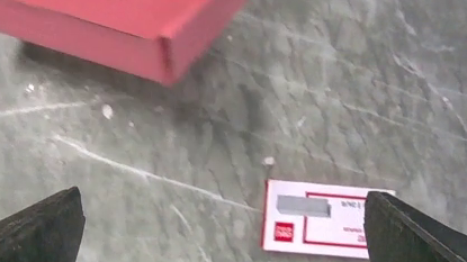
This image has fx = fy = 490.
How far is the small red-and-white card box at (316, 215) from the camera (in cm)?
25.9
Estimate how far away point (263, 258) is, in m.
0.267
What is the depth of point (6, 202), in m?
0.266
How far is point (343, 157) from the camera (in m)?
0.277
